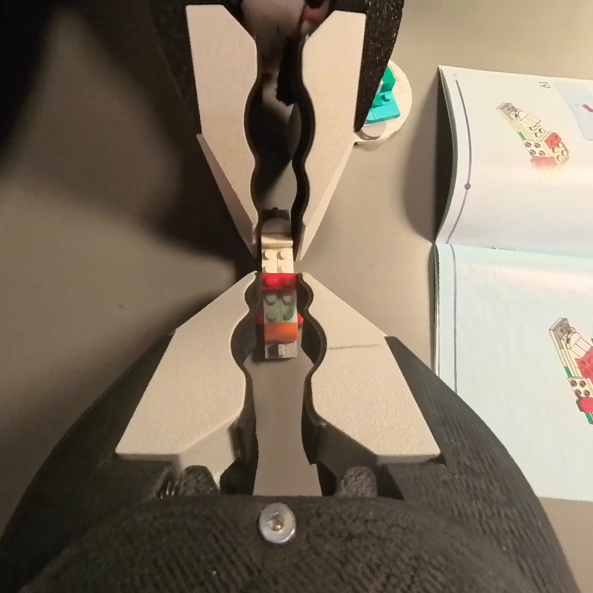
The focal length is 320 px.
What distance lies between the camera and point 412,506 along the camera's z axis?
52 millimetres

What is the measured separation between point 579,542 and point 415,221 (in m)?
0.18

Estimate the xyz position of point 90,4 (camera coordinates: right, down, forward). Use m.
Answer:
(-0.131, -0.185, 0.198)

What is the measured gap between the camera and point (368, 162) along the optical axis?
0.630 feet

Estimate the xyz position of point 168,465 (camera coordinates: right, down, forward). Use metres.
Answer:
(-0.025, 0.034, 0.061)

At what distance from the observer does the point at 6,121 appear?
0.582ft

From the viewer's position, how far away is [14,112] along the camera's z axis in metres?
0.18

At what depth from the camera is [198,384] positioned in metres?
0.08

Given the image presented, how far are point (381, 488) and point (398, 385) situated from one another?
0.97 inches

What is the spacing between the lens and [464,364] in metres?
0.17

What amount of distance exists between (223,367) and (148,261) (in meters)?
0.11

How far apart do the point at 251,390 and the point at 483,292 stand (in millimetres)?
153

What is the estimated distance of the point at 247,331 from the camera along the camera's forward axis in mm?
104

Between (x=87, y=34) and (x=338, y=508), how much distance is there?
0.28m

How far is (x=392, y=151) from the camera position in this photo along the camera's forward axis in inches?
7.67

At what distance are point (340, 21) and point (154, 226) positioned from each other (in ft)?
0.41

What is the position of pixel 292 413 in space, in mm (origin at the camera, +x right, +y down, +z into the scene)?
(-2, 59, 159)

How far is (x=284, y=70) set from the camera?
145 millimetres
